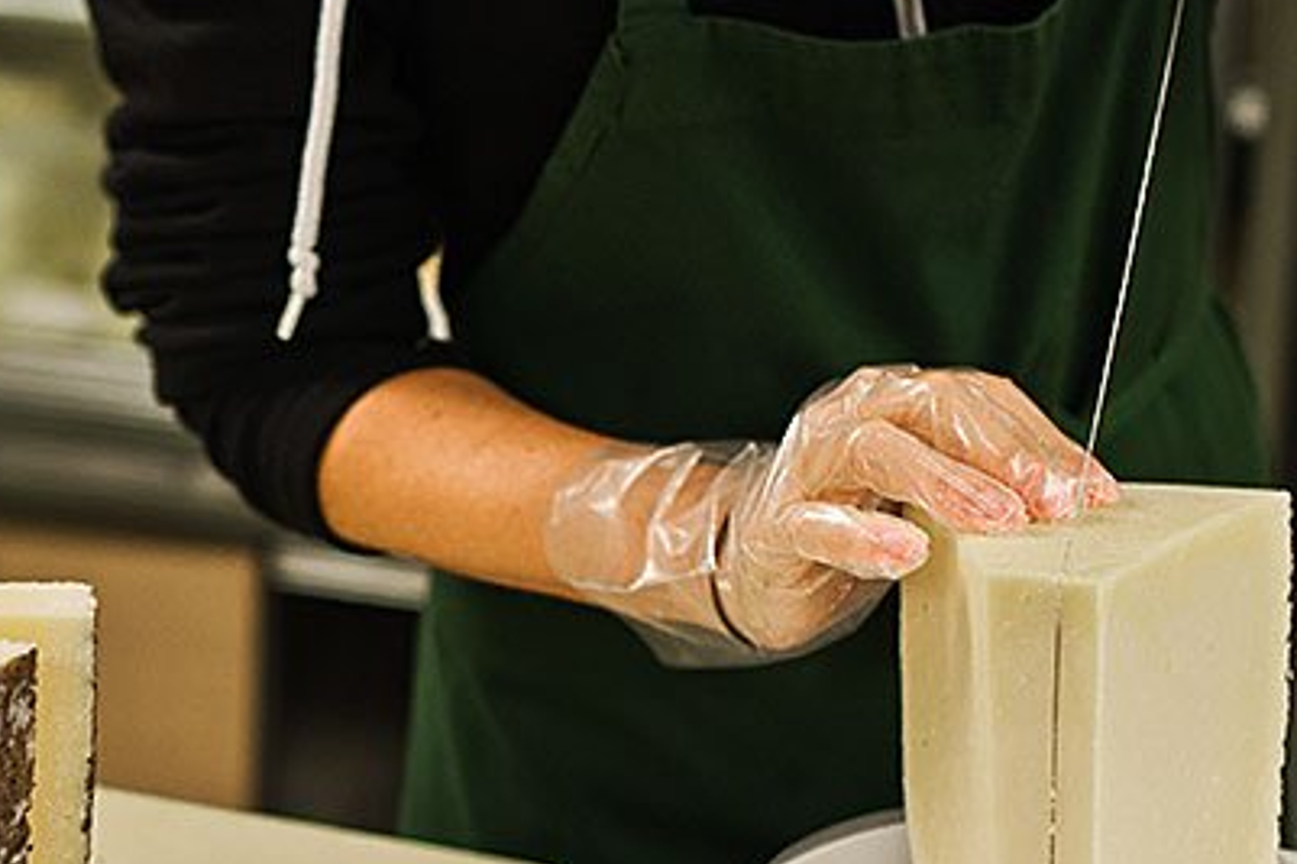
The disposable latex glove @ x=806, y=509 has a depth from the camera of 1.63 m.
